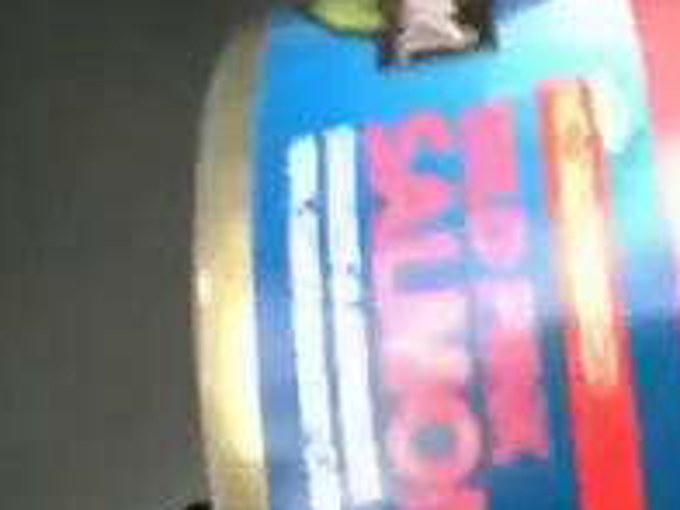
<question>Which has the larger depth value, pixel x=133, y=29 or pixel x=470, y=206?</question>
<answer>Pixel x=133, y=29 is the farther one.</answer>
<question>Please report the distance between the lens and pixel x=504, y=39. (Unit: centimetres) Round it.</question>
<answer>8 cm.</answer>
<question>Depth ordering question: pixel x=123, y=428 in front of pixel x=234, y=261 relative to the camera? Write 1 for yes and 0 for no.</question>
<answer>0</answer>
<question>Find the distance between pixel x=428, y=50 and the camera. (Unit: centimetres) Round it.</question>
<answer>It's about 8 cm away.</answer>
<question>Looking at this photo, what's the depth of pixel x=220, y=352? (Unit: centimetres) Round it.</question>
<answer>Depth: 8 cm.</answer>
